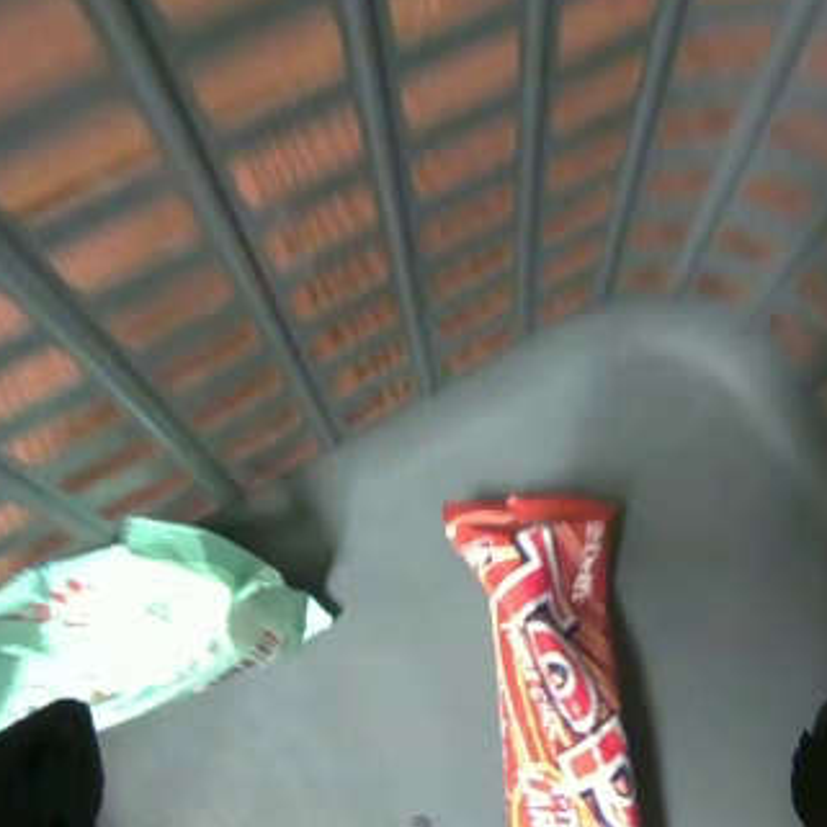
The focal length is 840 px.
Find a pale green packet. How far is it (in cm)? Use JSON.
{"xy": [127, 624], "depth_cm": 22.4}
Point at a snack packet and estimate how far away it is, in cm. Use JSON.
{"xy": [534, 539], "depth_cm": 25.0}
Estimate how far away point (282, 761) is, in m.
0.257
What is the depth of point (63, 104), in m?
0.123
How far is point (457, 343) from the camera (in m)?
0.258
